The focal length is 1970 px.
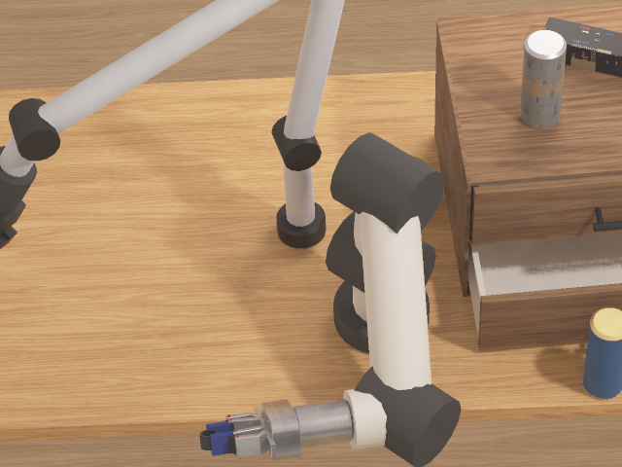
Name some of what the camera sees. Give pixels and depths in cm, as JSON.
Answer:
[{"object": "can", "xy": [604, 354], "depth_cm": 250.5}]

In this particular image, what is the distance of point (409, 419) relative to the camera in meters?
2.433

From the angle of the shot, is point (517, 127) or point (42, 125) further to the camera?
point (517, 127)

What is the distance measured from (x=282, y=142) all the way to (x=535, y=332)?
42.0 centimetres

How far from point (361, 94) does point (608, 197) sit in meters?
0.538

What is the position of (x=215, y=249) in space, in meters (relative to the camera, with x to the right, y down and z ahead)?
(-0.135, 0.023, 2.771)

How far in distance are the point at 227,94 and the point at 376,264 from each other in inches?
23.66

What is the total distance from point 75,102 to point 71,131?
53.4 centimetres

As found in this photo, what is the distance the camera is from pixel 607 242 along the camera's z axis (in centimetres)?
274.3

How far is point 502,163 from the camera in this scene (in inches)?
100.16

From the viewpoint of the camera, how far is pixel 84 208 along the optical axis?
282.9 centimetres

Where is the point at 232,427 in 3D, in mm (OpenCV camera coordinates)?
(-98, 243, 2464)

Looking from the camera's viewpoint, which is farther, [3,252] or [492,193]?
[3,252]

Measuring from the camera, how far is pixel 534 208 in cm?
255.5

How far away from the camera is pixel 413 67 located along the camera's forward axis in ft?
14.185

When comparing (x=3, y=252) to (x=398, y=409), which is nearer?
(x=398, y=409)

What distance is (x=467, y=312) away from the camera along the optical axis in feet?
8.799

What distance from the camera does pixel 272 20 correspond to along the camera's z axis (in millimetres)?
4436
